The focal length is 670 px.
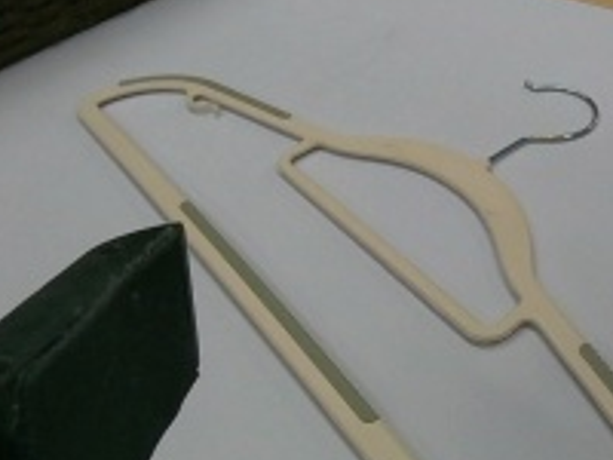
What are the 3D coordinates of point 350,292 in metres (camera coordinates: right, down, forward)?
(0.019, 0.025, 0.273)

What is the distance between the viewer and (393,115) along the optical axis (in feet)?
1.162

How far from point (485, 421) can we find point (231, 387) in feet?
0.304

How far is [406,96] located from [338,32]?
92 mm

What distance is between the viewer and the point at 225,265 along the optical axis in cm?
29.5

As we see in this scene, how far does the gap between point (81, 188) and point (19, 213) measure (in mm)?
29

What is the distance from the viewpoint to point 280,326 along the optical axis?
0.266 m

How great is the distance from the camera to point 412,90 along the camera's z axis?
1.209ft

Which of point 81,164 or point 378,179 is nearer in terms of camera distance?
point 378,179

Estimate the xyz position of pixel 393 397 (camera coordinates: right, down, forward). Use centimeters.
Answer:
(3.1, 5.9, 23.4)

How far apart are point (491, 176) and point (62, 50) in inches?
12.31

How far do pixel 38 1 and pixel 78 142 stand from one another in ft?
0.418

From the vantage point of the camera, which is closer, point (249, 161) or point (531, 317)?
point (531, 317)

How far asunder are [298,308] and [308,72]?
180 mm

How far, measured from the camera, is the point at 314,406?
239mm

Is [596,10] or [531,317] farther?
[596,10]

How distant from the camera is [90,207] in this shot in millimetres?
347

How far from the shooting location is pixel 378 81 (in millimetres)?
381

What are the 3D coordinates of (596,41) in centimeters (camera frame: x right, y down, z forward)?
(17.2, -11.3, 37.1)

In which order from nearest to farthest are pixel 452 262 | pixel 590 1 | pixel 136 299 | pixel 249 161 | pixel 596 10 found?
pixel 136 299 → pixel 452 262 → pixel 249 161 → pixel 596 10 → pixel 590 1

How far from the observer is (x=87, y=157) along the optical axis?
37.8cm

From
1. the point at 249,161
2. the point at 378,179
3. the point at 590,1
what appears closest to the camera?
the point at 378,179

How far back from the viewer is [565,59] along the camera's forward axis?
0.363m
